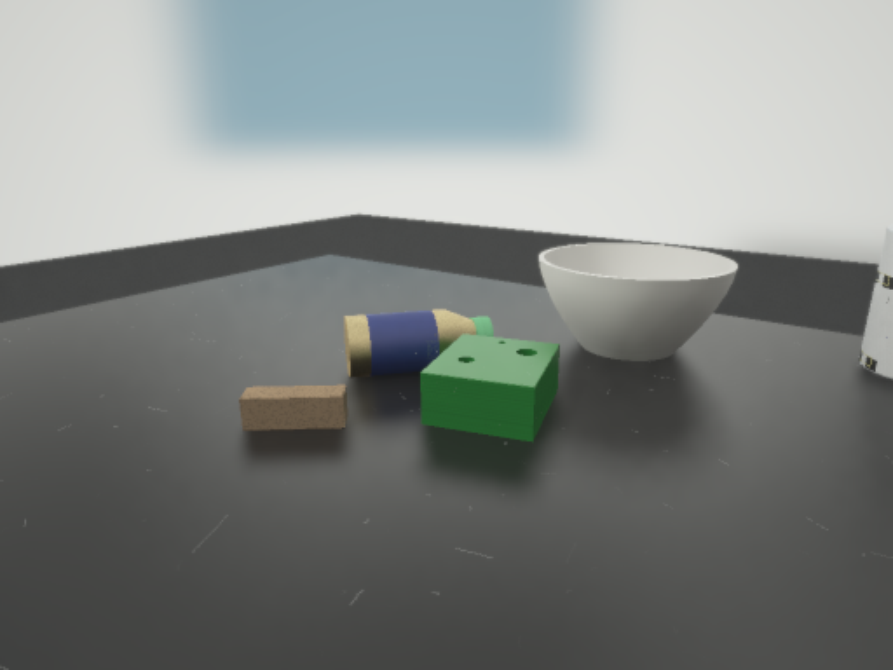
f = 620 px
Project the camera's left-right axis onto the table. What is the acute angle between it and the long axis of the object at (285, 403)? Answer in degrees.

3°

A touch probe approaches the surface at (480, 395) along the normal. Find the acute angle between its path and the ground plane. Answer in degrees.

0°

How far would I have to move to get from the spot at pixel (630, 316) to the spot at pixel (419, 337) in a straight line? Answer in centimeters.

15.5 centimeters

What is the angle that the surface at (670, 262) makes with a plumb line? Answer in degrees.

16°

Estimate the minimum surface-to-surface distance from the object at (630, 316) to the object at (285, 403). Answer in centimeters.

18.7 centimeters

